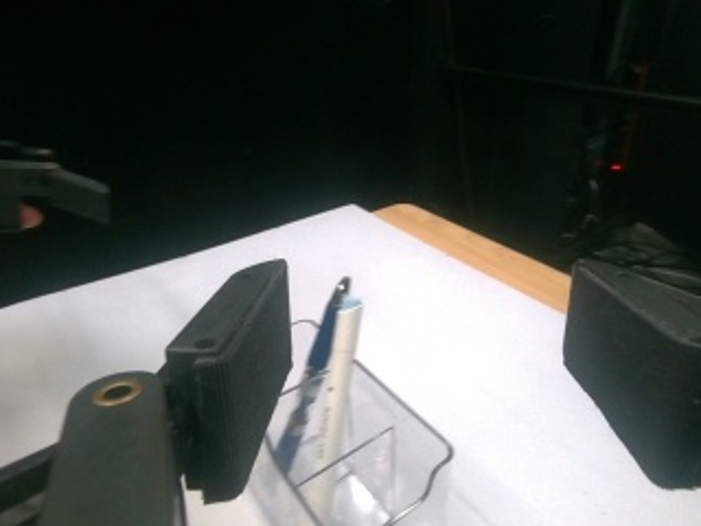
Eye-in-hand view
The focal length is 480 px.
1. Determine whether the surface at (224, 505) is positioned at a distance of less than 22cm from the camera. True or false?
false
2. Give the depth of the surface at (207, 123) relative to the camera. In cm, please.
around 95.8cm
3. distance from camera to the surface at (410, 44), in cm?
around 129.2cm
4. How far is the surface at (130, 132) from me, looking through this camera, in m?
around 0.865m
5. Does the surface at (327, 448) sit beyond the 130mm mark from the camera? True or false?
true
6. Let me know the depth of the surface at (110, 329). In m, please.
around 0.465m
